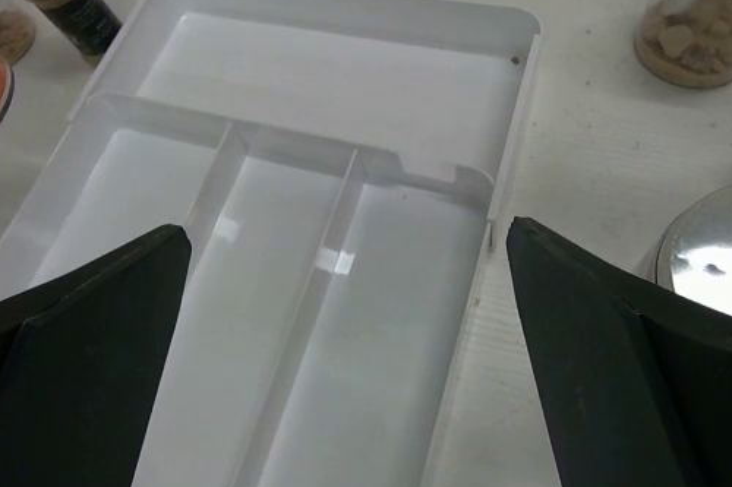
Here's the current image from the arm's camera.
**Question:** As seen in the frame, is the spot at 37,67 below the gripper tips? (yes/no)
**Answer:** No

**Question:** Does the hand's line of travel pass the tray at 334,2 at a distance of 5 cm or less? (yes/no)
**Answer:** No

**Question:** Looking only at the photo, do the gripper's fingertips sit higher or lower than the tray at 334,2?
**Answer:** Lower

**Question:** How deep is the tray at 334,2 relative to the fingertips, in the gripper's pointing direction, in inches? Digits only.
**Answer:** 9.7

